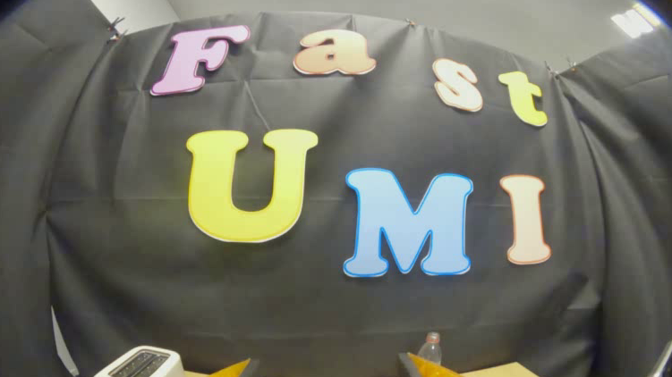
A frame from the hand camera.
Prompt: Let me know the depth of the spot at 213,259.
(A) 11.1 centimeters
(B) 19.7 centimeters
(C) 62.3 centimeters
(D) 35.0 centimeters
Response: C

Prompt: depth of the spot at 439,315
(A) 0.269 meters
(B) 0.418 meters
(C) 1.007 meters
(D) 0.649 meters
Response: D

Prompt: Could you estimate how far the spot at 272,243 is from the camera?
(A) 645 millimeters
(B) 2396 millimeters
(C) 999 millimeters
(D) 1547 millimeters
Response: A

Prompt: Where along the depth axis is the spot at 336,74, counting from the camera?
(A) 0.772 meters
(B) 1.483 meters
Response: A

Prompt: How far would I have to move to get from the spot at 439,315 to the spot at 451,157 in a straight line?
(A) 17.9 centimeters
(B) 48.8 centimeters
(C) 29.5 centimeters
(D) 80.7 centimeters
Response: B

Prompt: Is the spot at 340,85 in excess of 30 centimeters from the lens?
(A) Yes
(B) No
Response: A

